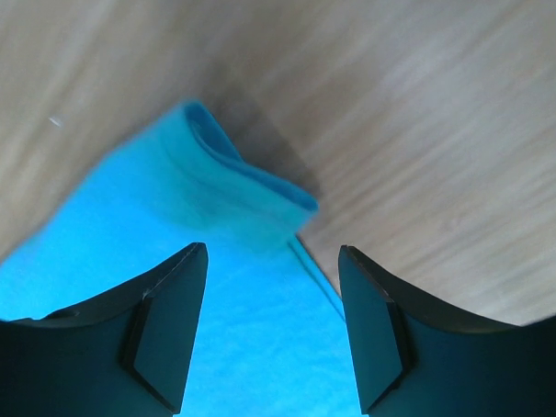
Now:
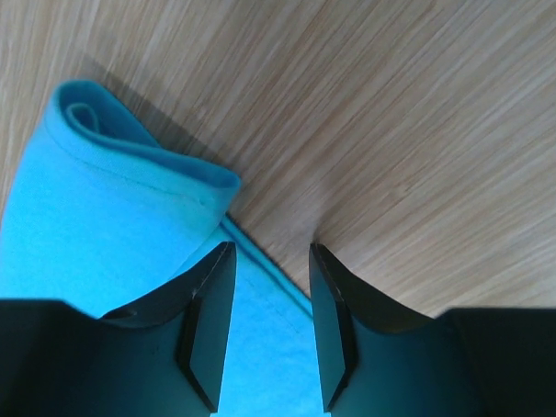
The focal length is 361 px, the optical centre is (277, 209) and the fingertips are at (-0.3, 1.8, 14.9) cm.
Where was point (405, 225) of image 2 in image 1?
[450, 250]
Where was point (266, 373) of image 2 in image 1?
[290, 380]
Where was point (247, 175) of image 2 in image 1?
[325, 200]
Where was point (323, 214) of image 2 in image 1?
[384, 237]
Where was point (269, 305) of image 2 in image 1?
[312, 316]
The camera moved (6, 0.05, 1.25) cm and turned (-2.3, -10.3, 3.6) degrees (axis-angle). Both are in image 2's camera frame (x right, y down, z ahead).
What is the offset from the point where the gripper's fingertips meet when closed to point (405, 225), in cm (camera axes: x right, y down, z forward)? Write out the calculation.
Match in image 1: (450, 250)
Lens distortion: small
With the camera's turn undone = (450, 250) rotated by (2.3, 10.3, -3.6) degrees = (540, 225)
Shift in x = 540 − 405 = 135 px
Pixels from centre = 540 − 277 = 263 px
Depth = (focal length × move right − pixels from centre × move ahead) ÷ shift = (361 × 6 − 263 × 1.25) ÷ 135 = (2166 − 328.75) ÷ 135 = 1837.25 ÷ 135 = 13.6 cm
Right of the camera = (x − centre x) × depth ÷ focal length = (405 − 277) × 13.6 ÷ 361 = 4.8 cm
Down from the camera = (y − centre y) × depth ÷ focal length = (225 − 209) × 13.6 ÷ 361 = 0.6 cm
From the fingertips = (right, down, depth) − fingertips = (4.8, 0.6, 13.6) − (-0.3, 1.8, 14.9) = (5.1, -1.2, -1.3) cm
Would the fingertips close on that exact spot? no
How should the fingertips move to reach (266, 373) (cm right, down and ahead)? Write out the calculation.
Match in image 1: (290, 380)
Lens distortion: small
With the camera's turn undone = (290, 380) rotated by (2.3, 10.3, -3.6) degrees = (366, 363)
Shift in x = 366 − 266 = 100 px
Pixels from centre = 366 − 277 = 89 px
Depth = (focal length × move right − pixels from centre × move ahead) ÷ shift = (361 × 6 − 89 × 1.25) ÷ 100 = (2166 − 111.25) ÷ 100 = 2054.75 ÷ 100 = 20.5 cm
Right of the camera = (x − centre x) × depth ÷ focal length = (266 − 277) × 20.5 ÷ 361 = -0.6 cm
Down from the camera = (y − centre y) × depth ÷ focal length = (373 − 209) × 20.5 ÷ 361 = 9.3 cm
From the fingertips = (right, down, depth) − fingertips = (-0.6, 9.3, 20.5) − (-0.3, 1.8, 14.9) = (-0.3, 7.5, 5.6) cm
Would the fingertips close on that exact spot? no
